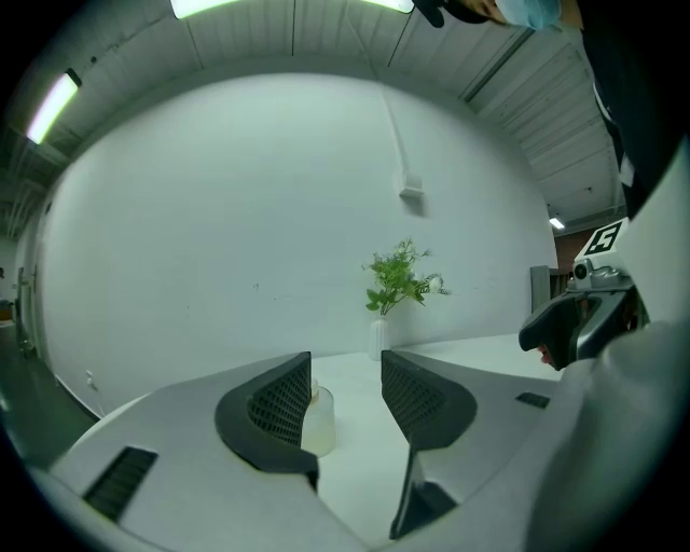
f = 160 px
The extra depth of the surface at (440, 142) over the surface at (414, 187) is 4.9 inches.
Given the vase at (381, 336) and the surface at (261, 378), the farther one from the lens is the vase at (381, 336).
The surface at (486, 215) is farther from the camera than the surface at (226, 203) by 9.0 inches.
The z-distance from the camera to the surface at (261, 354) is 17.4 inches.
